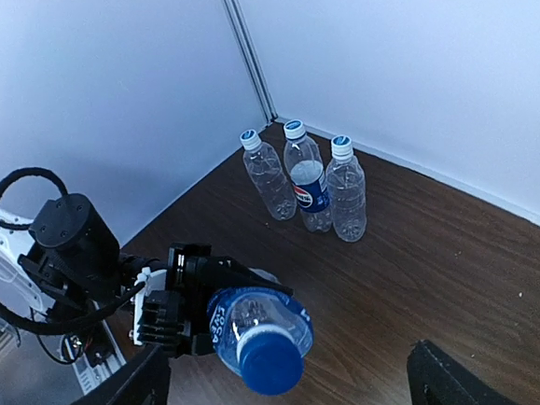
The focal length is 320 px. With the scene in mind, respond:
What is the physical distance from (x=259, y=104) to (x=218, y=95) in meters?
0.158

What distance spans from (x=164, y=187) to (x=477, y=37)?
0.801 meters

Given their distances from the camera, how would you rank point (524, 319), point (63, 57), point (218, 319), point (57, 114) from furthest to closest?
point (57, 114) > point (63, 57) > point (524, 319) > point (218, 319)

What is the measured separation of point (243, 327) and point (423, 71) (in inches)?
21.39

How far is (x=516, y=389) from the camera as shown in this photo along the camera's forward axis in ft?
0.990

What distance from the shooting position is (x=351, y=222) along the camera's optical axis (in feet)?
1.752

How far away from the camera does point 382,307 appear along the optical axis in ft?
1.539

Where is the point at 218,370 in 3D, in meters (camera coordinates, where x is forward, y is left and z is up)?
(0.474, 0.088, -0.280)

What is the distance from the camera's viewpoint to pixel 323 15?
57.6 cm

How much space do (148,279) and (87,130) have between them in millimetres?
589

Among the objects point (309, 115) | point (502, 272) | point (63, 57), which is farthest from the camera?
point (309, 115)

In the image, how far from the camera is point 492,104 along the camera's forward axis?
0.429 metres

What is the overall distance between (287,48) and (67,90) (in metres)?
0.534

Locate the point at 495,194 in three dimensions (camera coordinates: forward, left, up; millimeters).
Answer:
(536, -463, 14)

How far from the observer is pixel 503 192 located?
1.707 ft

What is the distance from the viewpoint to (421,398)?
79 millimetres

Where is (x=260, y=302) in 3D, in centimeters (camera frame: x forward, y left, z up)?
(17.9, 0.6, -5.9)

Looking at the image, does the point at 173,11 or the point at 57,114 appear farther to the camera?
the point at 173,11

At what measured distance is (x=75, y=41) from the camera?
1.750ft

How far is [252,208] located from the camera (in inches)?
27.92

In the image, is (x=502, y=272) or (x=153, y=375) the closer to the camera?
(x=153, y=375)

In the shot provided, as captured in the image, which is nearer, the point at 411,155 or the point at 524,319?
the point at 524,319

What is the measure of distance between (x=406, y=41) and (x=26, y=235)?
643 millimetres
